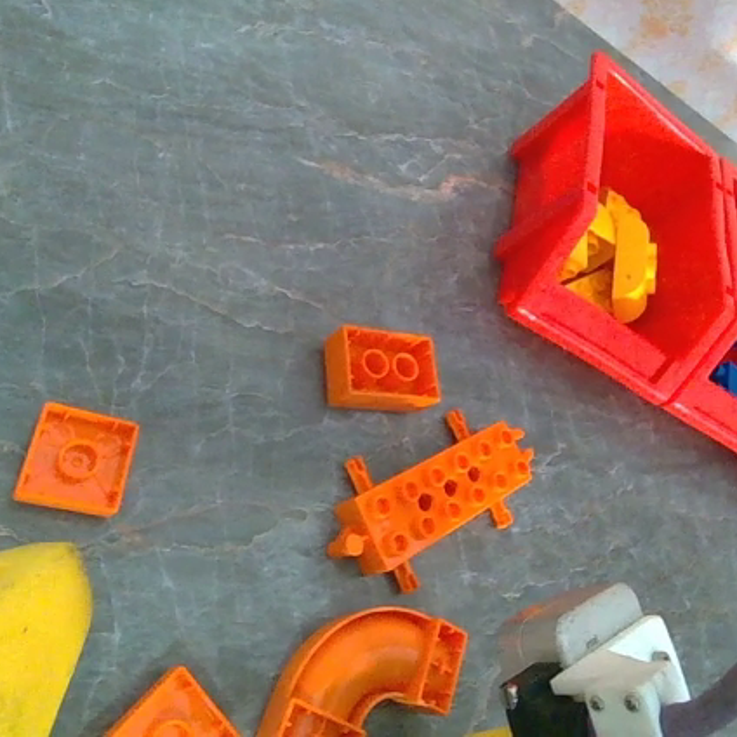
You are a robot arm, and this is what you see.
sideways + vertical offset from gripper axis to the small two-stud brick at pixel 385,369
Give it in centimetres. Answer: left 1.5 centimetres and down 7.9 centimetres
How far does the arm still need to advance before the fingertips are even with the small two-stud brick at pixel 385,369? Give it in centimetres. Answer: 19.4 centimetres
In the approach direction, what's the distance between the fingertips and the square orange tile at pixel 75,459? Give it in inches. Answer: 4.6 inches
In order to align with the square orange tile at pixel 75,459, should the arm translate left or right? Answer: left
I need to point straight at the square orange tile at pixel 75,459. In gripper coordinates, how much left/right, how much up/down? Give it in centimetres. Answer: left 11.6 centimetres and down 7.1 centimetres
